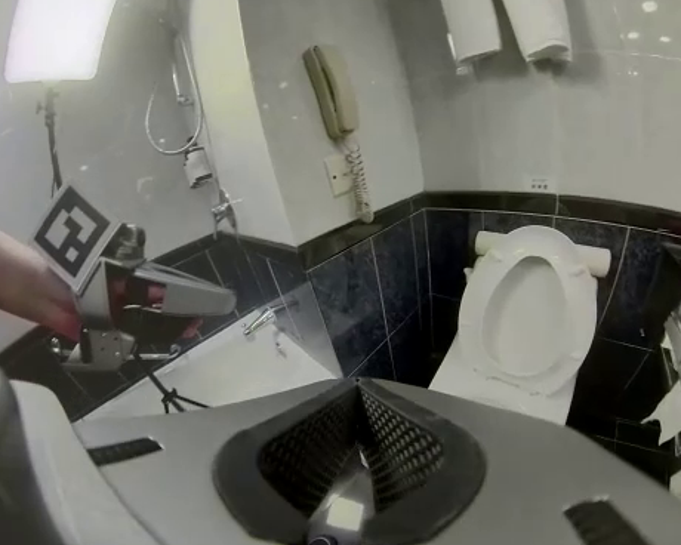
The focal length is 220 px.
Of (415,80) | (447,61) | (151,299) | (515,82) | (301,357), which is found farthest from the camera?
(301,357)

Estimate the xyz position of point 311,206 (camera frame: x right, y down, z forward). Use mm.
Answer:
(-66, -147, 488)

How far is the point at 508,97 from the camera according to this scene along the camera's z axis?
1.394 ft

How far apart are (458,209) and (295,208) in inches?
23.02

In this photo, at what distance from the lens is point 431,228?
840mm

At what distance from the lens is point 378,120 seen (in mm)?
563

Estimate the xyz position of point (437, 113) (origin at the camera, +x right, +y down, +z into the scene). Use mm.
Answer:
(316, -529, 600)

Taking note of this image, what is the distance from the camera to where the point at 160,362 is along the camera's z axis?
3.061 feet

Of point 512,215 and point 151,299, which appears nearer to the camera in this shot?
point 151,299

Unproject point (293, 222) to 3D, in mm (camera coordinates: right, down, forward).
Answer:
(-101, -106, 470)

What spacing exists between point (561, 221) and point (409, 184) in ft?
1.664

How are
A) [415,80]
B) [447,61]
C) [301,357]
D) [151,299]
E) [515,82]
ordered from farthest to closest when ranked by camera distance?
[301,357]
[415,80]
[447,61]
[515,82]
[151,299]

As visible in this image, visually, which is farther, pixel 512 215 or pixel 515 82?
pixel 512 215

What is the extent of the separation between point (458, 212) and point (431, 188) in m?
0.134

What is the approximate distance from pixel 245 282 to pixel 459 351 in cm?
102.3

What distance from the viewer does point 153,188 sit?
2.608 feet

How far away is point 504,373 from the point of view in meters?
0.511

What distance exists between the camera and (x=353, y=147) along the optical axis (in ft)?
1.581

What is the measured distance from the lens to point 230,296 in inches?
7.79

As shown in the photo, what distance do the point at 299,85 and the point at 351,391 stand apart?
1.815 feet

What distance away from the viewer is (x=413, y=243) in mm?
806

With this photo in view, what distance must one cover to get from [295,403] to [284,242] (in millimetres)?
466

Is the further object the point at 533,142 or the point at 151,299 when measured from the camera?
the point at 533,142
